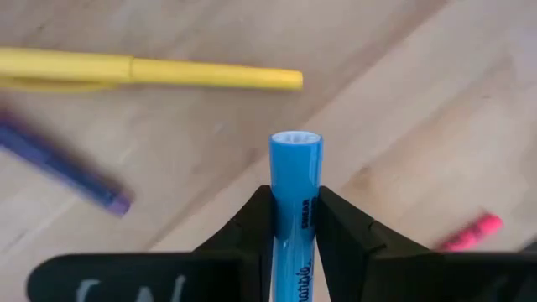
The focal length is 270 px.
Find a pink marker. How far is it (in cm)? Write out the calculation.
Location: (474, 232)
Edge pixels: (463, 228), (475, 245)
Size in pixels = √((475 - 463)² + (245 - 228)²) = 21 px
Real size ≈ 1.5 cm
Depth = focal length × real size / size in pixels = 270 × 1.5 / 21 = 19.3 cm
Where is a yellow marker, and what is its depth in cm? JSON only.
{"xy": [151, 71], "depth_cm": 11.7}
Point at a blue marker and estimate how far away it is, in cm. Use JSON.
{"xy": [295, 171], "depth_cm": 8.5}
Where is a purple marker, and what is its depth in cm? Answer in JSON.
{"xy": [62, 164], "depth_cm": 12.6}
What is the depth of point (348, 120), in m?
0.15
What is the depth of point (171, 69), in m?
0.12
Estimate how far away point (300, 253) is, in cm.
9.4
